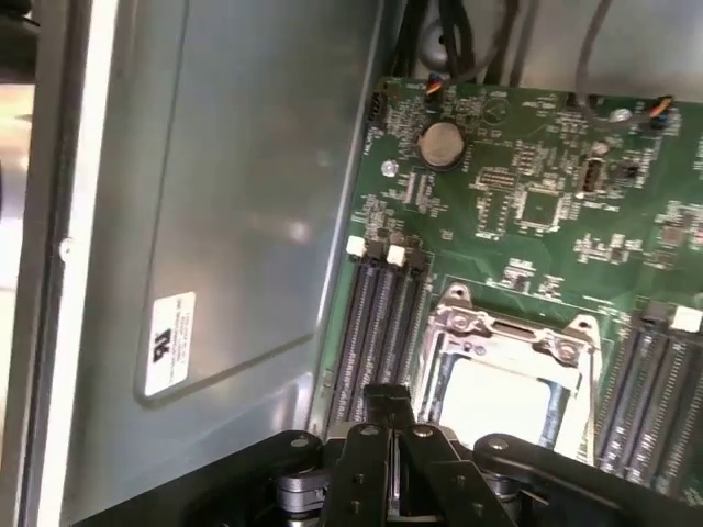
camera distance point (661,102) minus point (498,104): -3.8 centimetres.
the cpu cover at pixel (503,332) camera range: 19.3 centimetres.
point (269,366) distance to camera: 19.0 centimetres.
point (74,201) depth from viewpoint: 8.5 centimetres.
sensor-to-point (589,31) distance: 19.1 centimetres.
